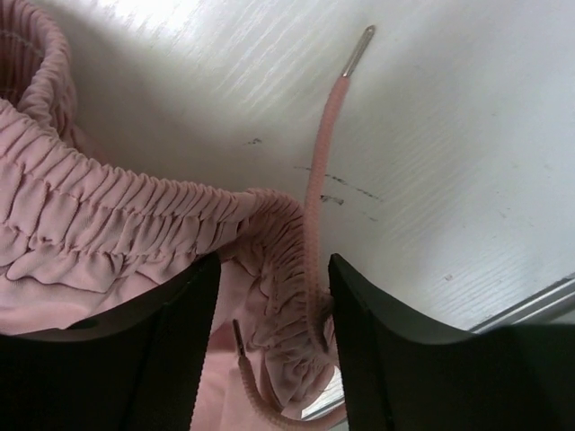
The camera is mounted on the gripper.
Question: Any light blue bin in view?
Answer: No.

Question: Find the thin pink drawstring and give the pixel. Write 'NOT_FOUND' for anything that's not in the picture.
Answer: (316, 171)

